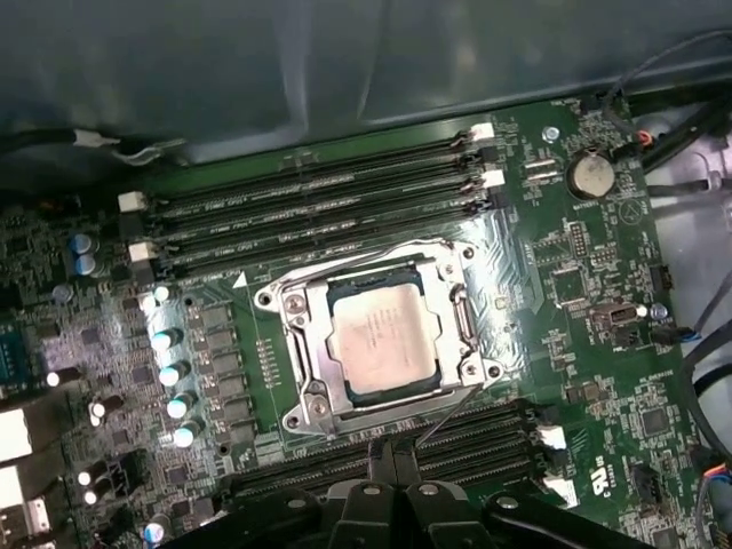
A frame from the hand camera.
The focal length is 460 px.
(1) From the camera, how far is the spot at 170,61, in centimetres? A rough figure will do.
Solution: about 12 cm
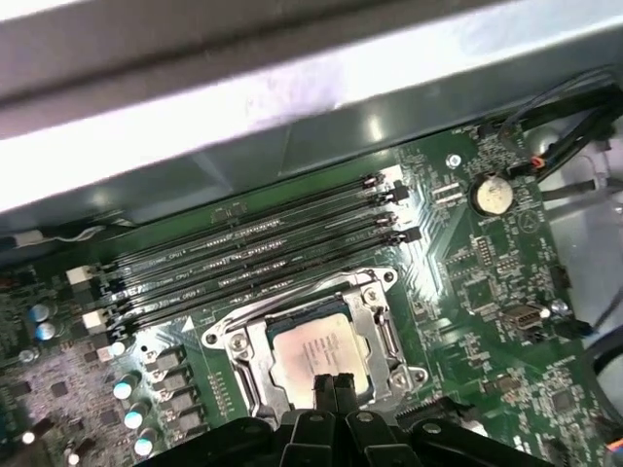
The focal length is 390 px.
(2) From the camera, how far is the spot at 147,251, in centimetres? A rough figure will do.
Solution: about 19 cm
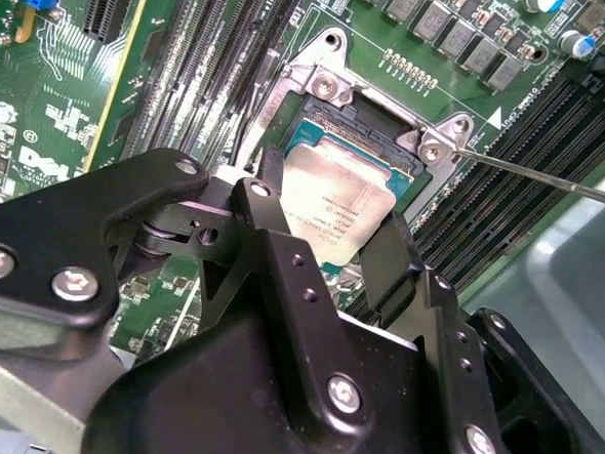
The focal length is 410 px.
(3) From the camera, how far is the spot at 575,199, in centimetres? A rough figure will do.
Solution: about 17 cm
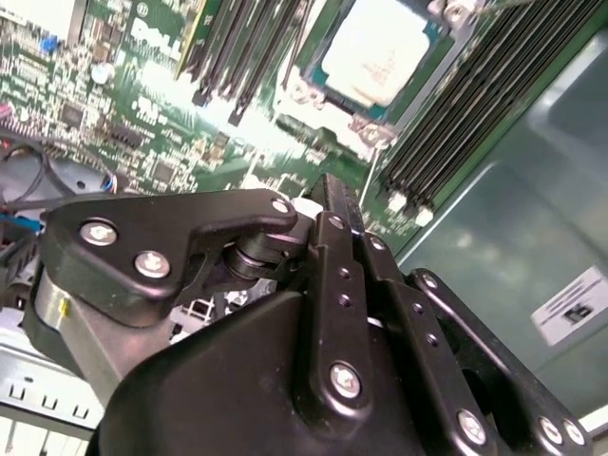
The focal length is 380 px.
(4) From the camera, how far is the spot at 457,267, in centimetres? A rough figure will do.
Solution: about 21 cm
